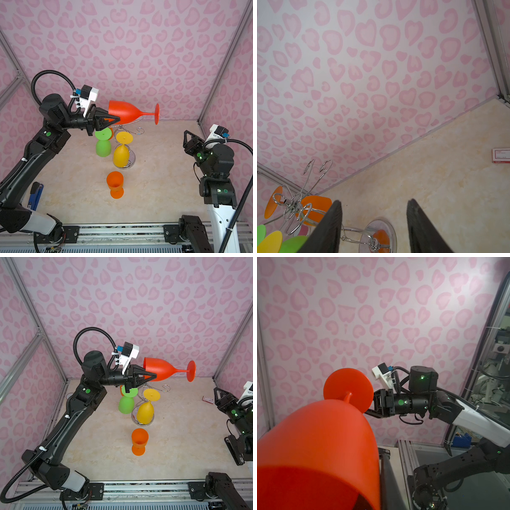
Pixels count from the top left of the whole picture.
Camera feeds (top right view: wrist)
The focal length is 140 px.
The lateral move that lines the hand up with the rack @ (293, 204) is 17.6 centimetres left.
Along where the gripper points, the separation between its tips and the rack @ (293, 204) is 15.3 centimetres.
